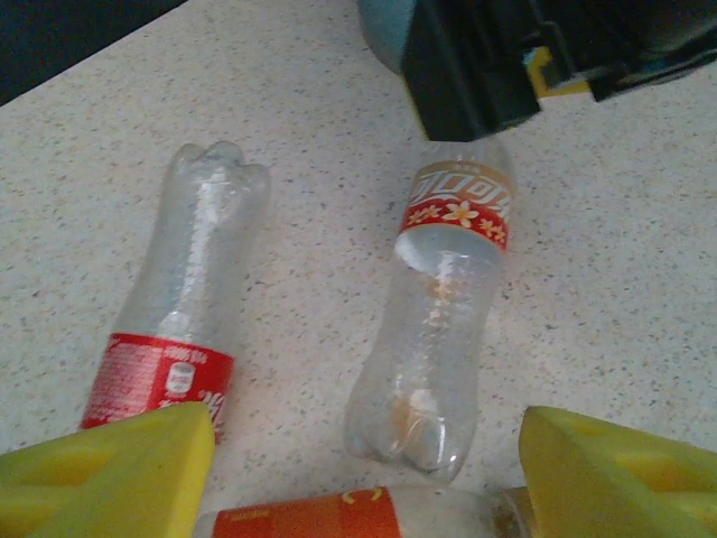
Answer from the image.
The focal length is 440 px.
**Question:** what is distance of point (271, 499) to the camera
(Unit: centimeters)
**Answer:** ~22.8 centimeters

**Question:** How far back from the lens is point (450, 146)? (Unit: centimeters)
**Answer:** ~25.2 centimeters

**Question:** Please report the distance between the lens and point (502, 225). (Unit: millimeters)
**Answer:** ~235 millimeters

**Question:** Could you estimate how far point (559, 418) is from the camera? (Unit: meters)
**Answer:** ~0.081 meters

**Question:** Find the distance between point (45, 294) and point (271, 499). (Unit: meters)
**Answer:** ~0.193 meters

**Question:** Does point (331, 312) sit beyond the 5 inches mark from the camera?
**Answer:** Yes

